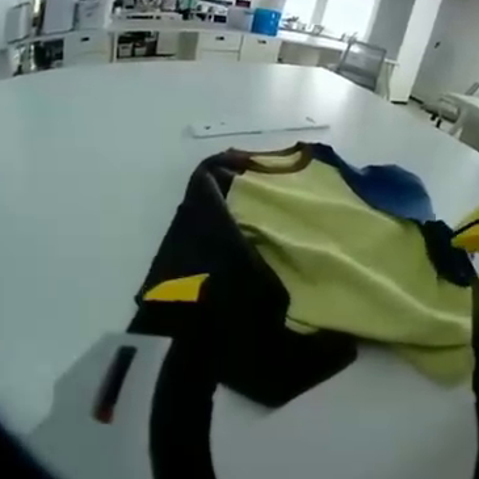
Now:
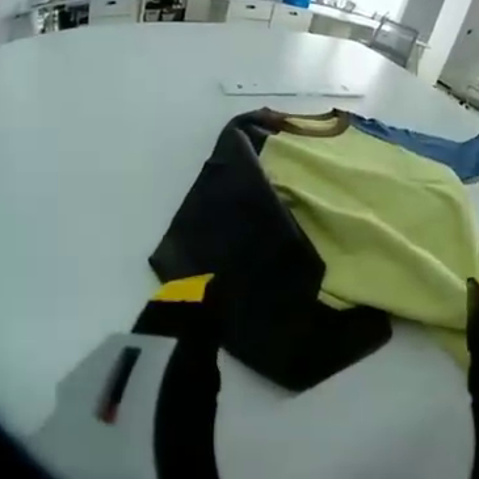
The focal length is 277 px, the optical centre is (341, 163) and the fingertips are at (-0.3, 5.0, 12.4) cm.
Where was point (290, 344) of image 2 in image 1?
[263, 365]
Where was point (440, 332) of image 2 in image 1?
[408, 350]
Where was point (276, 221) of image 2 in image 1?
[243, 257]
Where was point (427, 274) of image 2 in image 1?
[389, 300]
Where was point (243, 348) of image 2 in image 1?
[220, 368]
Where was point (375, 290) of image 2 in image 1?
[339, 316]
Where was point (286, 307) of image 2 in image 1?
[257, 332]
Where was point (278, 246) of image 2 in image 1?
[246, 278]
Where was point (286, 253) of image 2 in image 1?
[254, 285]
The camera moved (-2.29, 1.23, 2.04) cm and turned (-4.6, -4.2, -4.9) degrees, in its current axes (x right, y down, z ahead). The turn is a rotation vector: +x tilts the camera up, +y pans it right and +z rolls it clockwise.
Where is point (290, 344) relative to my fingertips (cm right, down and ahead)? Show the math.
Same point in image 1: (263, 365)
Lens distortion: too large to triangulate
Depth by eye ≈ 14.4 cm
Right of the camera ≈ -3.2 cm
Down from the camera ≈ 11.4 cm
From the fingertips = (right, down, depth) − fingertips = (-3.2, 11.4, 14.4) − (-0.3, 5.0, 12.4) = (-2.9, 6.4, 2.0) cm
Is that point where the fingertips would close? no
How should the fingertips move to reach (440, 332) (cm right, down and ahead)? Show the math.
Same point in image 1: (408, 350)
Lens distortion: too large to triangulate
Depth by eye ≈ 18.1 cm
Right of the camera ≈ 7.9 cm
Down from the camera ≈ 13.6 cm
From the fingertips = (right, down, depth) − fingertips = (7.9, 13.6, 18.1) − (-0.3, 5.0, 12.4) = (8.2, 8.6, 5.7) cm
Is that point where the fingertips would close? no
